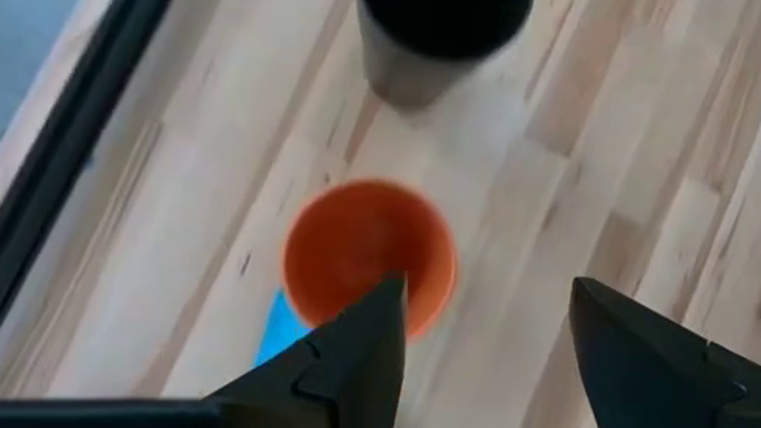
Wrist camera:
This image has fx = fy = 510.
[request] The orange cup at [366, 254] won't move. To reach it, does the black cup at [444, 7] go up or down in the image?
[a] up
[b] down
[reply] b
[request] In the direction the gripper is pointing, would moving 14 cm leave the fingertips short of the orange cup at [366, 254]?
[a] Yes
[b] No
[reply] a
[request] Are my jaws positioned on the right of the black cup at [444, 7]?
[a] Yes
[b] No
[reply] a
